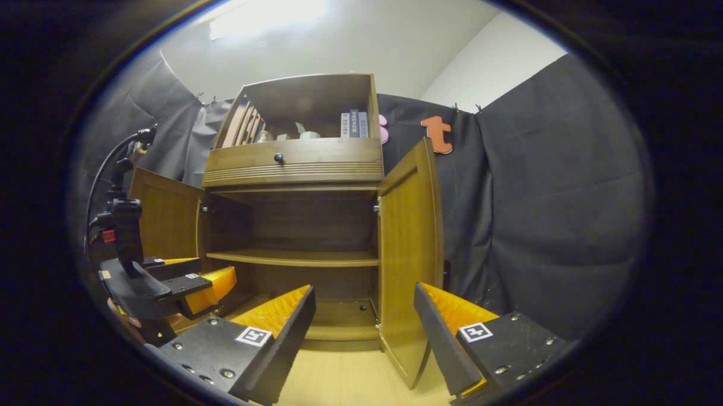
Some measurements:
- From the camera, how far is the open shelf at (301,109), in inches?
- About 31.9 inches.
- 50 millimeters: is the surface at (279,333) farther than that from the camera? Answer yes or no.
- Yes.
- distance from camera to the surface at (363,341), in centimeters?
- About 44.7 centimeters.
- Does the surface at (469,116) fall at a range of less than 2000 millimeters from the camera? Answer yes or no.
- Yes.
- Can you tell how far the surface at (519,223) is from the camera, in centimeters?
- About 69.2 centimeters.
